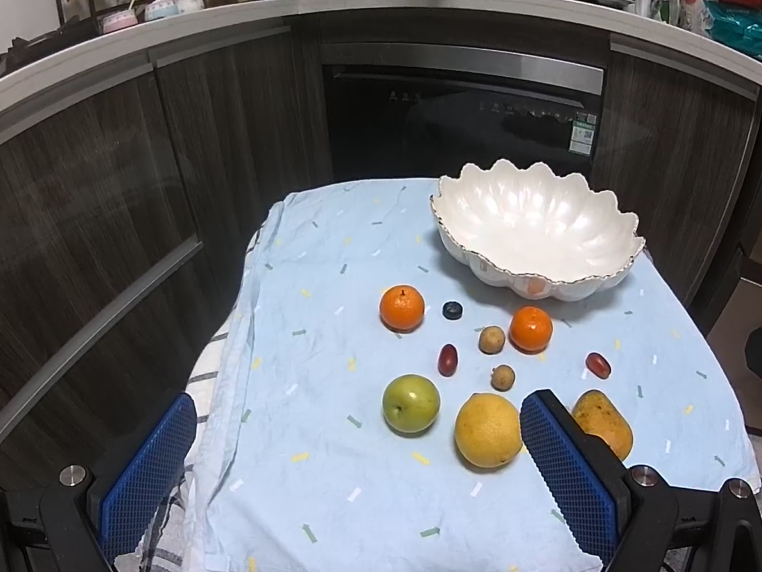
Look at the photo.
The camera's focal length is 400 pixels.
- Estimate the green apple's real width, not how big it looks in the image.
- 4.5 cm.
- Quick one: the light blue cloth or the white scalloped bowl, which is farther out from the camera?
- The white scalloped bowl.
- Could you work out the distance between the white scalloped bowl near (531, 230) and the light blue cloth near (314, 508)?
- 45.7 cm.
